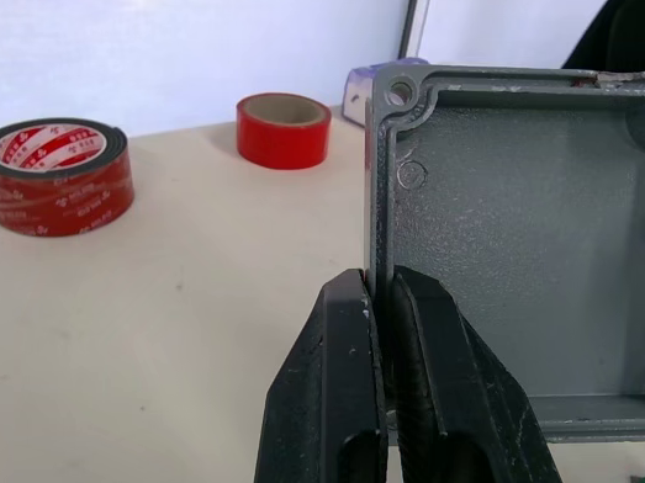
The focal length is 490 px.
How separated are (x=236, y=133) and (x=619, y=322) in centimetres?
48.9

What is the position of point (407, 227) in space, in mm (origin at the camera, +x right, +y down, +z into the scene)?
(19, -3, 106)

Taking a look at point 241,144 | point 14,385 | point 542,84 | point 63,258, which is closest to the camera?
point 542,84

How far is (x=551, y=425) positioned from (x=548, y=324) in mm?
22

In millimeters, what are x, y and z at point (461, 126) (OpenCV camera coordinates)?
(30, -25, 105)

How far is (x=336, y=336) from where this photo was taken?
0.228 feet

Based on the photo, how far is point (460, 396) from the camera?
6.0cm

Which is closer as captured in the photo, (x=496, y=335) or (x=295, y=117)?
(x=496, y=335)

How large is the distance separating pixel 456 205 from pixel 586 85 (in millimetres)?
35

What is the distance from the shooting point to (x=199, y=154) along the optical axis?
0.498 m

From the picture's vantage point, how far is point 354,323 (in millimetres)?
72

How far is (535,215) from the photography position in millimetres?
109

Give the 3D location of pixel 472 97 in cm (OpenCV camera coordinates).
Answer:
(3.1, -2.9, 9.8)

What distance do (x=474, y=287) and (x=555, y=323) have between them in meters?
0.022

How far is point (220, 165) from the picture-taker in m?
0.482

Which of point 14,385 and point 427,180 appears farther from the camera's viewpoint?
point 14,385

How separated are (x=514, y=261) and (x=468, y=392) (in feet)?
0.184

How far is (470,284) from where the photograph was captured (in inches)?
4.25

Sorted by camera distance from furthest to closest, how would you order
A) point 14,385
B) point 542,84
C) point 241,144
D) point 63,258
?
point 241,144, point 63,258, point 14,385, point 542,84

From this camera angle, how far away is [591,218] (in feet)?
0.360

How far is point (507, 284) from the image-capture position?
0.109 meters

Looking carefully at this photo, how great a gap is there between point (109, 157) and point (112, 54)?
1.006 ft

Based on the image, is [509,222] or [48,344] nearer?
[509,222]
